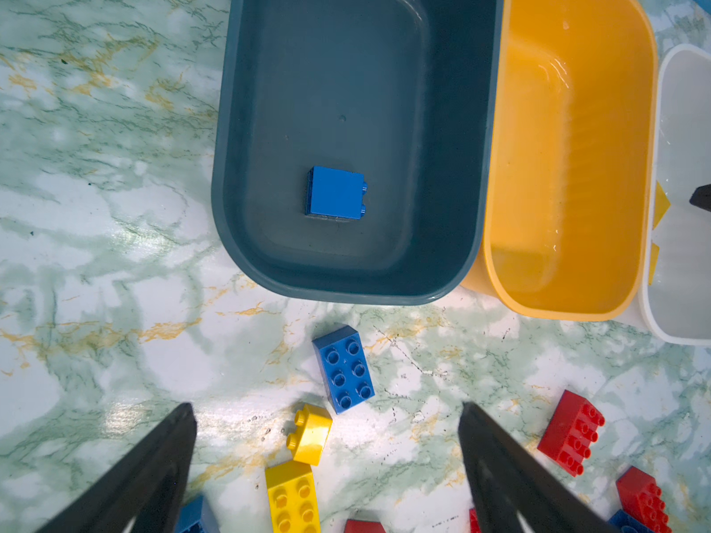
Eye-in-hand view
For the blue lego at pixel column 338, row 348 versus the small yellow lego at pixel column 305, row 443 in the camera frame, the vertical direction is up.
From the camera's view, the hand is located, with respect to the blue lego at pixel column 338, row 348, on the left.
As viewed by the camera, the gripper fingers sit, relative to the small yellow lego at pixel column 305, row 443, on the right.
